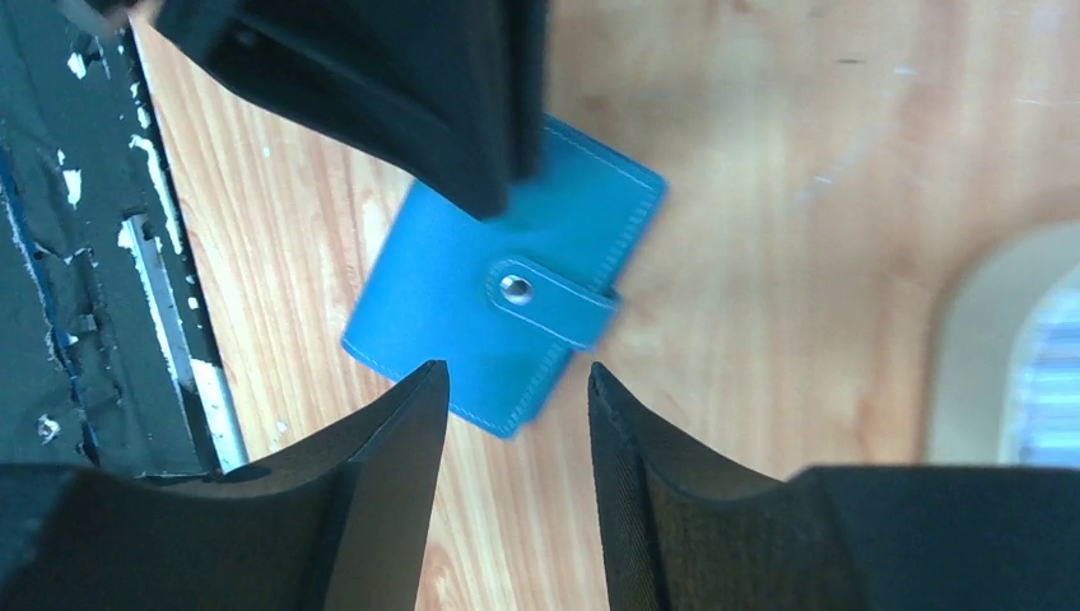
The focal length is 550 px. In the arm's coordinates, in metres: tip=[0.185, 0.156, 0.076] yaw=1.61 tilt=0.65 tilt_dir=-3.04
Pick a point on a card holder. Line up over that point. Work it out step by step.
Card holder: pixel (489, 298)
Spot straight below the gripper: (522, 335)
Offset right in the image ≈ -0.011 m
Offset up in the image ≈ 0.012 m
Image right, in the arm's axes = (cos(yaw), sin(yaw)) = (cos(1.61), sin(1.61)) = (-0.039, 0.999)
Image up, in the arm's axes = (-sin(yaw), cos(yaw)) = (-0.999, -0.039)
Move = offset right × image right + offset up × image up = -0.011 × (-0.039, 0.999) + 0.012 × (-0.999, -0.039) = (-0.012, -0.011) m
Goal = tip + move = (0.185, 0.156) + (-0.012, -0.011) = (0.173, 0.145) m
Distance to move = √((-0.012)² + (-0.011)²) = 0.016 m
Already lined up (within 0.02 m)? 0.016 < 0.02, so yes
